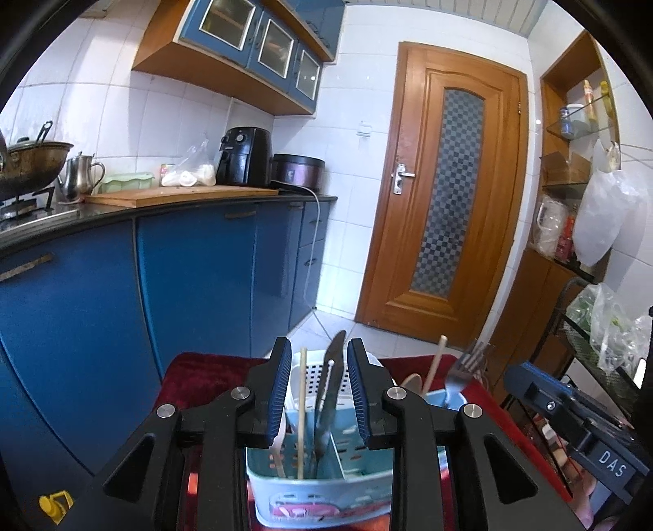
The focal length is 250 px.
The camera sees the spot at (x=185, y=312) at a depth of 0.64 metres.
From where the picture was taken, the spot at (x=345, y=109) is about 1.31 metres away.
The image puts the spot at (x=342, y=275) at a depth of 1.65 metres.
